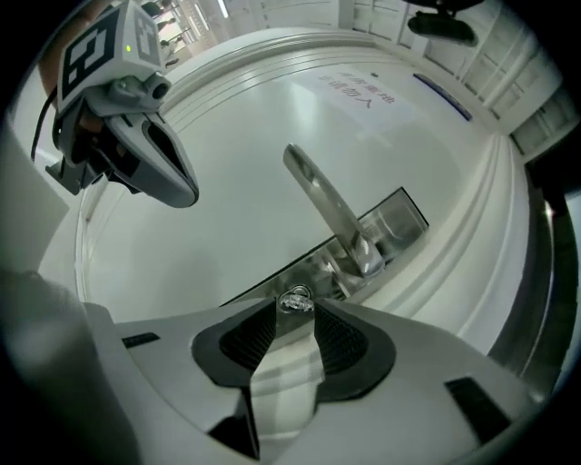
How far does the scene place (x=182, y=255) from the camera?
0.180 metres

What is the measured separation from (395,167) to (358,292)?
0.194m

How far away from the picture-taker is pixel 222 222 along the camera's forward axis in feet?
0.602

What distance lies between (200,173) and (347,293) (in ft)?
0.960

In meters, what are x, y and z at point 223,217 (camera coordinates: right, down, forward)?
(-0.098, -0.021, 0.185)

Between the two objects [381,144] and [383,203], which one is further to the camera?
[381,144]

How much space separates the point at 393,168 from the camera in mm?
173

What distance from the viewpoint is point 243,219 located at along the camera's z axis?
18.1 cm

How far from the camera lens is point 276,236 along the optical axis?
171mm

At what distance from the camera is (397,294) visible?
0.115m

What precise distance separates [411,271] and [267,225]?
187mm

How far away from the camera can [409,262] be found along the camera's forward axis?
142 mm

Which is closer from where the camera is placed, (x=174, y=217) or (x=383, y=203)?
(x=383, y=203)

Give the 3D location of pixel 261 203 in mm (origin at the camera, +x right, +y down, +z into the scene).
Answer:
(-41, -38, 183)

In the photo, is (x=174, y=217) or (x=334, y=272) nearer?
(x=334, y=272)

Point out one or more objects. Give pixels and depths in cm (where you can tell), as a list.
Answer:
- polished chrome plate (387, 224): 15.4 cm
- wire ring (295, 301)
- brushed metal lever handle (325, 202): 10.3 cm
- plain white door (219, 153): 21.3 cm

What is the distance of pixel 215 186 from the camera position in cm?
19.8

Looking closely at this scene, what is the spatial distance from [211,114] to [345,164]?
1.143ft
